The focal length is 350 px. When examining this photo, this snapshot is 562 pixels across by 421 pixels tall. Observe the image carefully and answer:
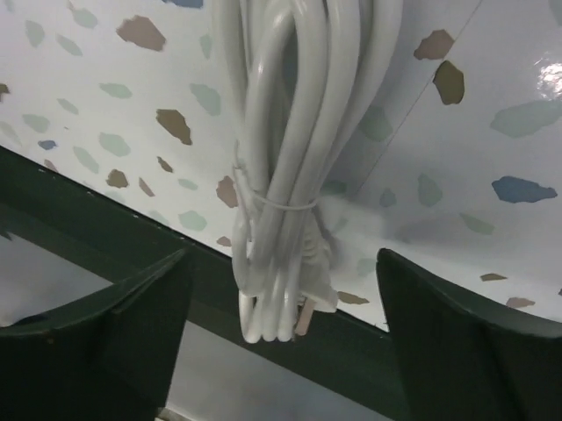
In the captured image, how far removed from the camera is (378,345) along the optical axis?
0.719 ft

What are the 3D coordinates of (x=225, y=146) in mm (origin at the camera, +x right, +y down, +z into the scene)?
(-28, -31, 154)

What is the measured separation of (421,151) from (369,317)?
0.392 feet

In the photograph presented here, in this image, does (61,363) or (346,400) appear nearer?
(61,363)

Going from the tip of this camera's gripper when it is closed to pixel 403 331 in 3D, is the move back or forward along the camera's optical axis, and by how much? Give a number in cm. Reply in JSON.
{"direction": "back", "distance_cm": 3.3}

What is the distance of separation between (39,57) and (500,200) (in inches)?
8.05

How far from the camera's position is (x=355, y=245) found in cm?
16.9

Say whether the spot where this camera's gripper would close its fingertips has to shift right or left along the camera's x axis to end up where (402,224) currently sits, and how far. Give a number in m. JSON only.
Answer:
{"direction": "right", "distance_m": 0.051}

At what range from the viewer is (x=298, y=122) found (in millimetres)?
92

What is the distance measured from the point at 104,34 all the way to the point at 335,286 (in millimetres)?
163

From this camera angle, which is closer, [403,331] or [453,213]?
[403,331]

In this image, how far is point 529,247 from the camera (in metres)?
0.14

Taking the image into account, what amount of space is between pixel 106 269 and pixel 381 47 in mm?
281

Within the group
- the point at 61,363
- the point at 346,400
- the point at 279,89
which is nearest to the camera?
the point at 61,363

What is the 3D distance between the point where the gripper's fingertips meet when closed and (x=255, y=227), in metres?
0.03

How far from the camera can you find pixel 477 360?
0.230 feet

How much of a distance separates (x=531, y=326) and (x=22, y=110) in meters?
0.24

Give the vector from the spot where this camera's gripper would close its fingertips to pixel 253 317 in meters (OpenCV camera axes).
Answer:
(-0.015, 0.029, 0.009)

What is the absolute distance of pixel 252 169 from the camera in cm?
10.9

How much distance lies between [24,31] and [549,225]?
228 mm

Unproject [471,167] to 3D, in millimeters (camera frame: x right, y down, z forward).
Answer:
(64, -17, 120)

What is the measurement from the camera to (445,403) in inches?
3.34

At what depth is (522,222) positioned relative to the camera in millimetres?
128

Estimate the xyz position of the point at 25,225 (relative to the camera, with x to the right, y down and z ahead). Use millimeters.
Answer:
(-219, 8, 285)

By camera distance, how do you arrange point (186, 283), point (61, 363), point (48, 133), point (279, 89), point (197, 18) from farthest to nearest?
point (48, 133) > point (186, 283) > point (197, 18) > point (279, 89) > point (61, 363)

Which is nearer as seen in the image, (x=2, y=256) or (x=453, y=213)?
(x=453, y=213)

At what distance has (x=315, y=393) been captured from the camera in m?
0.31
